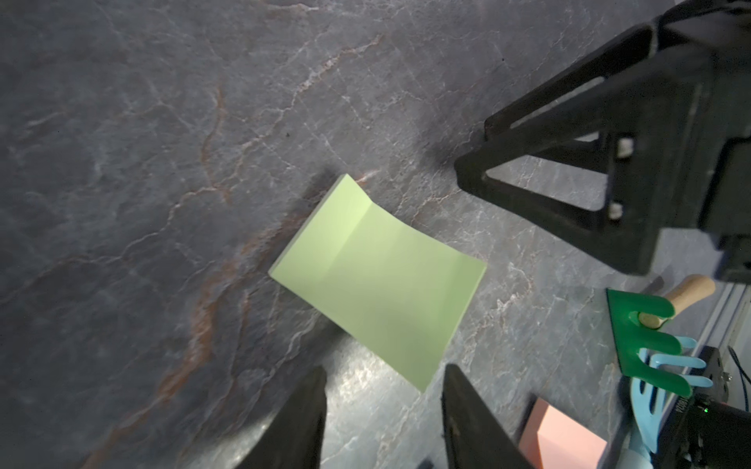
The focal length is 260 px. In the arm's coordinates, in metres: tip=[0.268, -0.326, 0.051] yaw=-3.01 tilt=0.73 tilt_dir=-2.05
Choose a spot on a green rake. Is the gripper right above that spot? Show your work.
Green rake: at (625, 324)
Going straight down, the gripper lands at: (348, 353)
Gap right in the image ≈ 0.238 m
Gap up in the image ≈ -0.009 m, ignoring height (the point only appears above the landing spot because of the viewpoint)
Image right, in the arm's axes = (cos(yaw), sin(yaw)) = (cos(-3.01), sin(-3.01)) = (-0.991, -0.131)
Image up, in the arm's axes = (-sin(yaw), cos(yaw)) = (0.131, -0.991)
Move = gap right · image right + gap up · image up = 0.238 · (-0.991, -0.131) + (-0.009) · (0.131, -0.991) = (-0.237, -0.022) m
Goal = tip + move = (0.268, -0.326) + (-0.237, -0.022) = (0.031, -0.348) m
Length of the move = √((-0.237)² + (-0.022)²) = 0.238 m
Lined up (within 0.02 m)? 0.238 ≥ 0.02, so no
